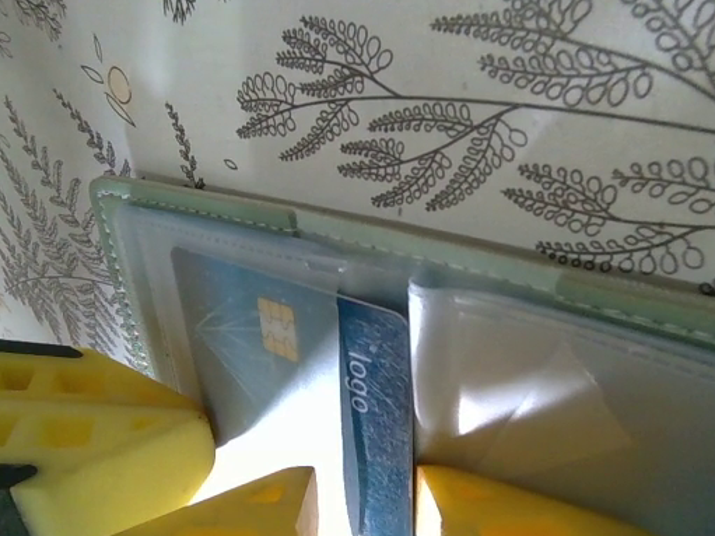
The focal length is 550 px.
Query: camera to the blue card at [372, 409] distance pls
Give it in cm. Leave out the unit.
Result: 9.0
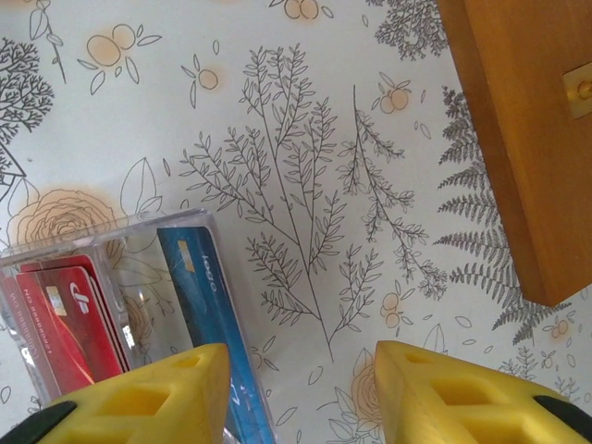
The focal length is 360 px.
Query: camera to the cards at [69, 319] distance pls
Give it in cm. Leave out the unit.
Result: 12.1
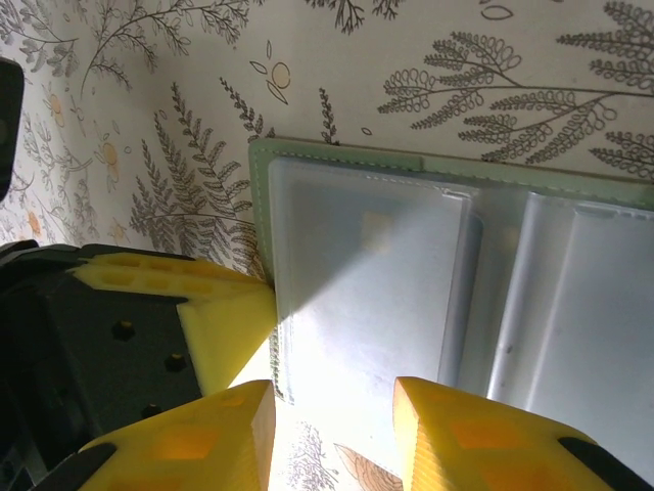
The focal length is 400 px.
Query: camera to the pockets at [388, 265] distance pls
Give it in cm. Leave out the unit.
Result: 11.5
